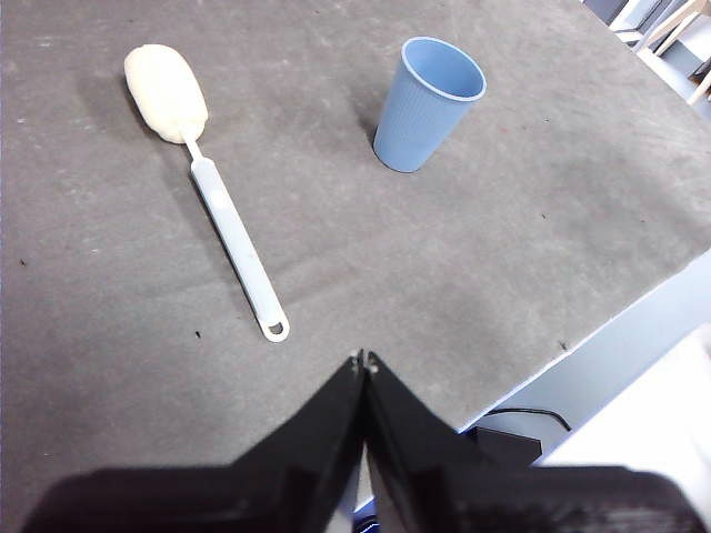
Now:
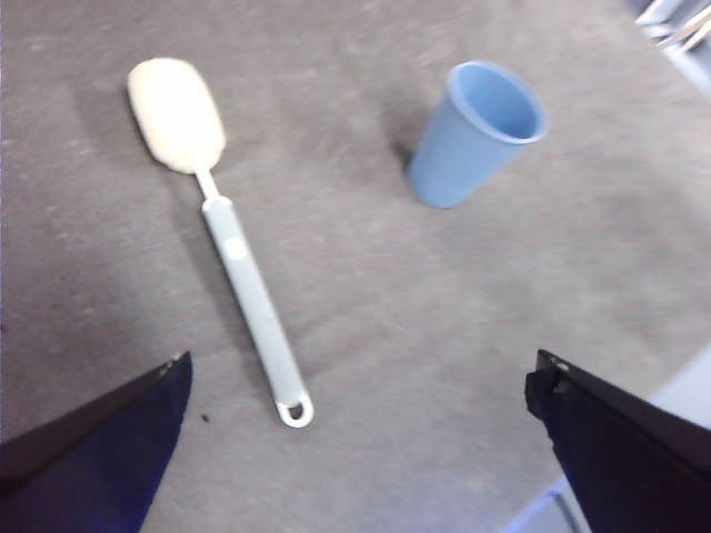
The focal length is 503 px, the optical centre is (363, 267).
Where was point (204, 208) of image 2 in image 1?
[192, 168]
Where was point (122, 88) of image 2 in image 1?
[119, 76]
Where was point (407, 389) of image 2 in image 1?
[373, 316]
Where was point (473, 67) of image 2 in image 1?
[423, 40]
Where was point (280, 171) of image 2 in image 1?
[258, 142]
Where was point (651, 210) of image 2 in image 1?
[602, 173]
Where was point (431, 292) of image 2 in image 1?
[395, 240]
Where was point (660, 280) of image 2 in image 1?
[609, 231]
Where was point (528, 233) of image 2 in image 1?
[484, 192]
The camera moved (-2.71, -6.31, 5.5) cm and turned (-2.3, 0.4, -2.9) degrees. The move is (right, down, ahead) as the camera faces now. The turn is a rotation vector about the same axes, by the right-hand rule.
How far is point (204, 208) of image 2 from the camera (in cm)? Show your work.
Same point in image 1: (192, 168)
Lens distortion: small
Corrected for the turn = (192, 168) rotated by (2.3, -0.4, 2.9) degrees = (192, 138)
Disparity in y = 138 - 208 = -70 px
Pixels from centre = 138 - 267 = -129 px
Depth = (focal length * move down - pixels from centre * move ahead) / disparity = (503 * (-6.31) - (-129) * 5.5) / (-70) = (-3173.93 - (-709.5)) / (-70) = -2464.43 / (-70) = 35.2 cm
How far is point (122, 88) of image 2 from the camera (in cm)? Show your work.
Same point in image 1: (119, 76)
Lens distortion: small
Corrected for the turn = (119, 76) rotated by (2.3, -0.4, 2.9) degrees = (121, 39)
Disparity in y = 39 - 88 = -49 px
Pixels from centre = 39 - 267 = -228 px
Depth = (focal length * move down - pixels from centre * move ahead) / disparity = (503 * (-6.31) - (-228) * 5.5) / (-49) = (-3173.93 - (-1254)) / (-49) = -1919.93 / (-49) = 39.2 cm
